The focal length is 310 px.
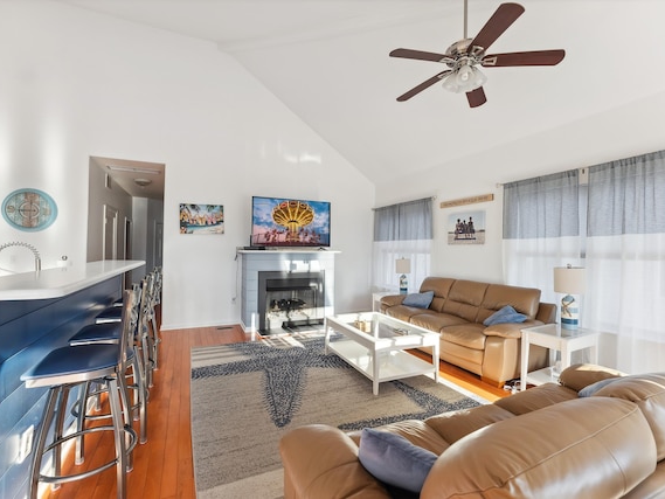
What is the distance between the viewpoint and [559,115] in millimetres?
3199

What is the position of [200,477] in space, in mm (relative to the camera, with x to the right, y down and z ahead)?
(-740, 1271, 1727)

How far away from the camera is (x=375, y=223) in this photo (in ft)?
20.3

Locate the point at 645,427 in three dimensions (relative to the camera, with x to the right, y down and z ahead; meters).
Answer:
(0.82, 0.46, 0.86)

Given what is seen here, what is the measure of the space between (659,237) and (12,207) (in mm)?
6692

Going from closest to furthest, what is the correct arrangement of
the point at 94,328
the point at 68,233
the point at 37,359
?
the point at 37,359
the point at 94,328
the point at 68,233

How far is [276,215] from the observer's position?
5060mm

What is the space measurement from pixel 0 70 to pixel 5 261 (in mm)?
2337

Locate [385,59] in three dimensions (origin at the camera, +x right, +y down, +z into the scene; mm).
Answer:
(594, -2183, 3628)

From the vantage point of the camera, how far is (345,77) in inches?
165

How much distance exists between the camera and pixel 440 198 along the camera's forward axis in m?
4.75

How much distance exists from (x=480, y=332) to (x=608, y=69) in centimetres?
248

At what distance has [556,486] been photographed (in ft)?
2.09

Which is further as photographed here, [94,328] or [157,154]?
[157,154]

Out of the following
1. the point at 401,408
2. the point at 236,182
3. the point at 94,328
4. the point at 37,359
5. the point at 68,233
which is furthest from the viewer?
the point at 236,182

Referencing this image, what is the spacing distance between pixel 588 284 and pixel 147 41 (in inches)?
244

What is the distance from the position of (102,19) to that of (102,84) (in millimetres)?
887

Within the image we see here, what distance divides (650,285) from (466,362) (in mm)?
1586

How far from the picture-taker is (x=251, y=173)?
5.16m

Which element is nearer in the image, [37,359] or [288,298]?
[37,359]

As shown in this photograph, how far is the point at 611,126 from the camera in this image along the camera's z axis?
2911 millimetres

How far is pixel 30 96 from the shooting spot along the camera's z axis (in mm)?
3817

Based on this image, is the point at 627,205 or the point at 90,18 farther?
the point at 90,18
